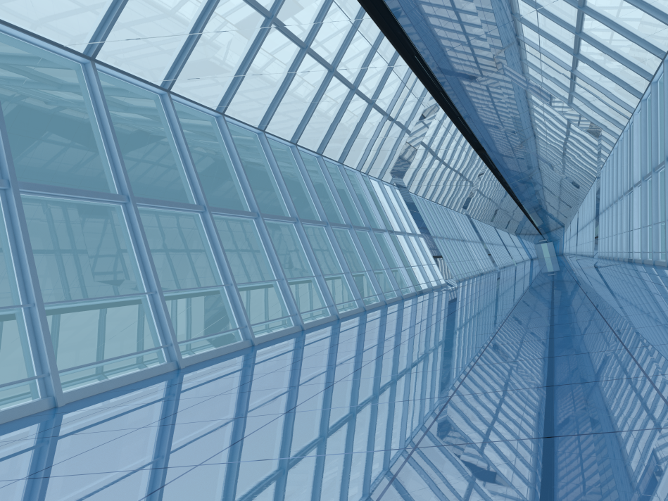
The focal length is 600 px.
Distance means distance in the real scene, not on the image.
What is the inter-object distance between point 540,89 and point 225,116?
6.74m

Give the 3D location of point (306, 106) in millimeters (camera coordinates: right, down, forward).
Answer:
(-547, -2749, 11483)

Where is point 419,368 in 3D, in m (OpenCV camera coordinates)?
(0.64, 0.83, 4.88)

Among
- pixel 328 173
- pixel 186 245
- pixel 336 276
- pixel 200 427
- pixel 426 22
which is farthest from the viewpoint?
pixel 186 245

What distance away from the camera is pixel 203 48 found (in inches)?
314

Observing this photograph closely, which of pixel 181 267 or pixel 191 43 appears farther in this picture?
pixel 181 267

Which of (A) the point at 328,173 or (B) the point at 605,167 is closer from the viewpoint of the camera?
(A) the point at 328,173

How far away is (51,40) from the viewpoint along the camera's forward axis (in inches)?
311

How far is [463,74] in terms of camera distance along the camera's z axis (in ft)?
31.3

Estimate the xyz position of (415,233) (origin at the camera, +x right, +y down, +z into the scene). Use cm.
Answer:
(289, -62, 2180)

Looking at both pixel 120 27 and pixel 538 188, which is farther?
pixel 538 188

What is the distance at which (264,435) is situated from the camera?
3.47 m

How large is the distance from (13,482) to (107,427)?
1.18 m

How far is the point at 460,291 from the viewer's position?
59.1 feet

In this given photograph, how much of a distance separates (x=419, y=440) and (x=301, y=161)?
13808mm

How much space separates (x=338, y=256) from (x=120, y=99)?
116 feet

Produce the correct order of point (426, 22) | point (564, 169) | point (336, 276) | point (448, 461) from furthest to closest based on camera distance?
point (336, 276), point (564, 169), point (426, 22), point (448, 461)

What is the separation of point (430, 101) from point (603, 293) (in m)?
4.17

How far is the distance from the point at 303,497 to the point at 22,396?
49.2 m

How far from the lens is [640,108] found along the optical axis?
55.8ft

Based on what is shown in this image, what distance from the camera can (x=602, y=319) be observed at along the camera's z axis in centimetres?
605

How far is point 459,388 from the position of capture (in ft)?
12.6

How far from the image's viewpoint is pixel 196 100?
11.3 metres
